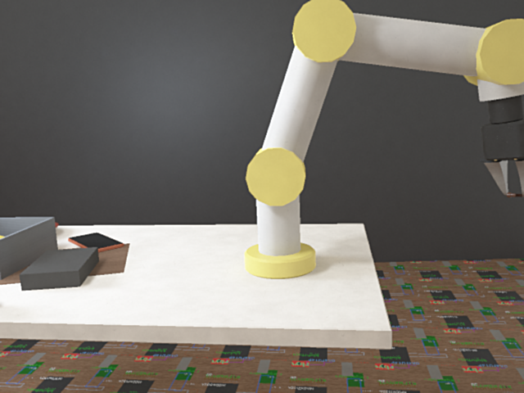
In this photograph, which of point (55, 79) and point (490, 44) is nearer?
point (490, 44)

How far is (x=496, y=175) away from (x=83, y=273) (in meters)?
0.76

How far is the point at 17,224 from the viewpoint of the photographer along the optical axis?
44.34 inches

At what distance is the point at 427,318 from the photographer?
260.7 cm

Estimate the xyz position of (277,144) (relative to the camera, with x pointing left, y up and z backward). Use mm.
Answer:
(-26, 90, -863)

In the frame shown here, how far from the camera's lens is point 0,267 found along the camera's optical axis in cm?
93.2

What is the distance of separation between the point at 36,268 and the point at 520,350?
2151mm

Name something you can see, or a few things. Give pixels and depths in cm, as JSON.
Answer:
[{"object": "phone", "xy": [96, 241], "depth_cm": 114.9}]

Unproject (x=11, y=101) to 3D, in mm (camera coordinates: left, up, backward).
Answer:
(1719, 650, -3425)

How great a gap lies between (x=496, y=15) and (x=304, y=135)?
2.96 meters

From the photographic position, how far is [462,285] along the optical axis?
3.05 metres

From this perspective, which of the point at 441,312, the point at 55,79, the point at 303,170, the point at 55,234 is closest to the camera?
the point at 303,170

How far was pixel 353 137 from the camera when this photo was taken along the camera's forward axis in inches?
133.61

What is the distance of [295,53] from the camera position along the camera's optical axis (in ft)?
2.78

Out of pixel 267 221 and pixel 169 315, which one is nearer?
pixel 169 315

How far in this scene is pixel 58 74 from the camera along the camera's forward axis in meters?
3.38

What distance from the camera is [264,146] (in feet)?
2.91

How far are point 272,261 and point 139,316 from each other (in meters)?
0.25
